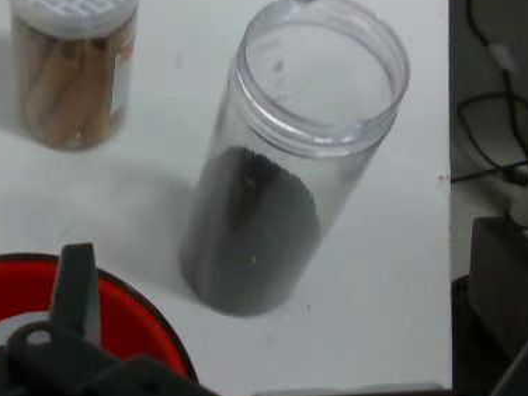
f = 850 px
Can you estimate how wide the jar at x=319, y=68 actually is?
58 millimeters
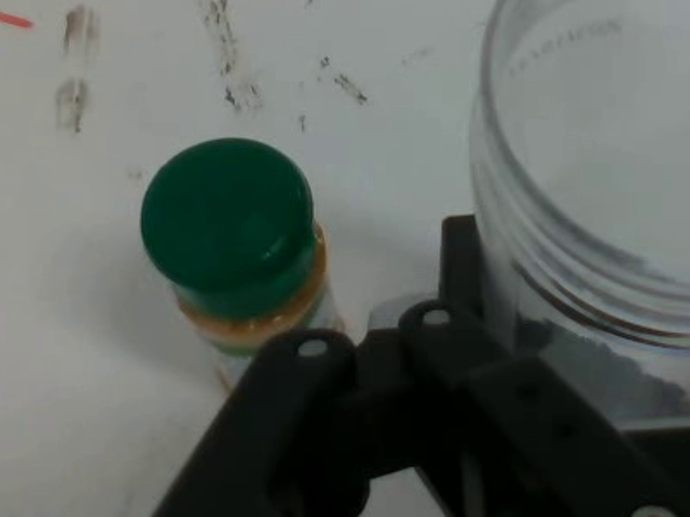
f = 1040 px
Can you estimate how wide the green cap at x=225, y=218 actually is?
36 millimeters
